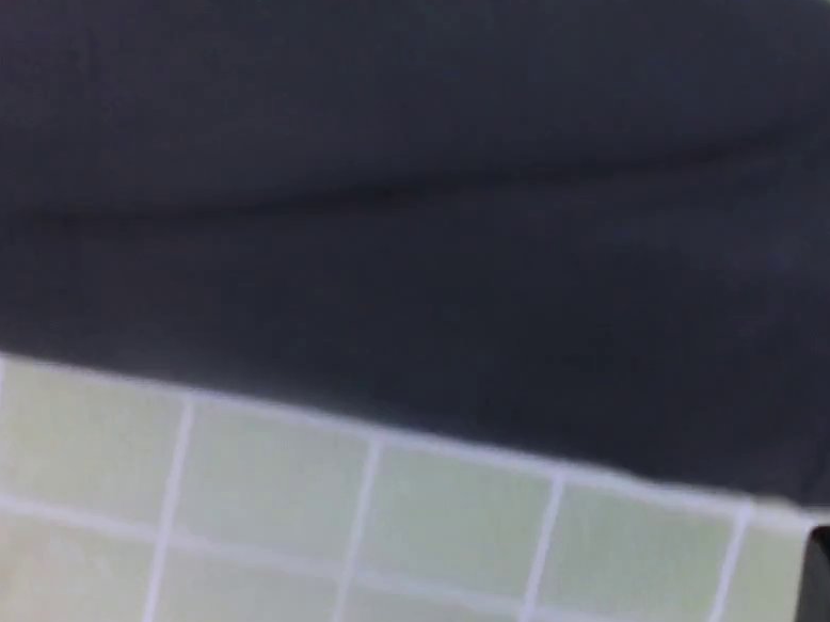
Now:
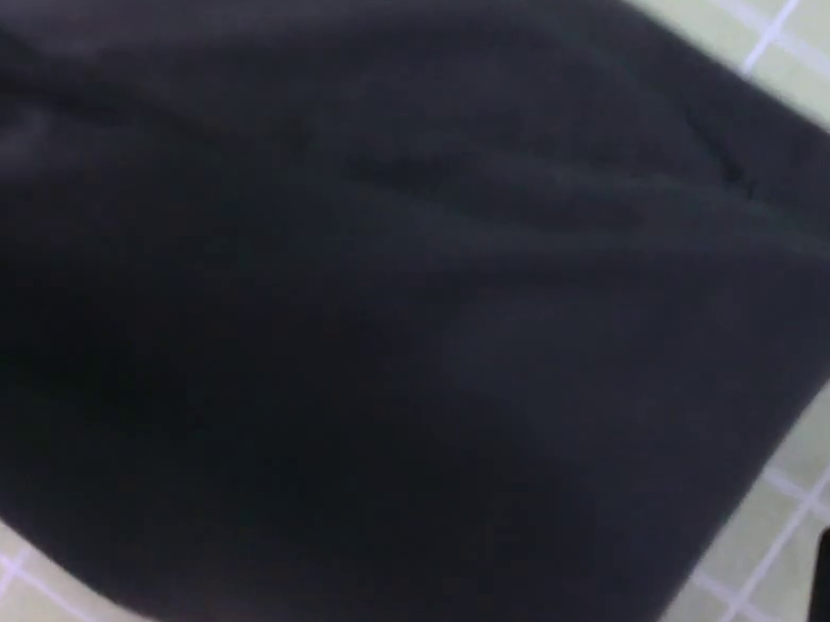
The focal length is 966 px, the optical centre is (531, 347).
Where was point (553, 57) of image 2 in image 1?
out of view
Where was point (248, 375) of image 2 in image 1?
out of view
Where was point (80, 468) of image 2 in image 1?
out of view
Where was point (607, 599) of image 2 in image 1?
out of view
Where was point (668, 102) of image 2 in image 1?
out of view
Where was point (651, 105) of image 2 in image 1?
out of view
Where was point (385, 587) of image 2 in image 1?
out of view
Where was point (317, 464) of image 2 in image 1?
out of view
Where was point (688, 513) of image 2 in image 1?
out of view
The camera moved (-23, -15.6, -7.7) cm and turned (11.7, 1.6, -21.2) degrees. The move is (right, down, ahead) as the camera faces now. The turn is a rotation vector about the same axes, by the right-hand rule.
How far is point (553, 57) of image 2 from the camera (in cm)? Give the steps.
In image 1: out of view, so can't triangulate
Depth by eye ≈ 30.7 cm
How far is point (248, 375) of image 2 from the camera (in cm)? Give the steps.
In image 1: out of view, so can't triangulate
Depth by eye ≈ 29.7 cm
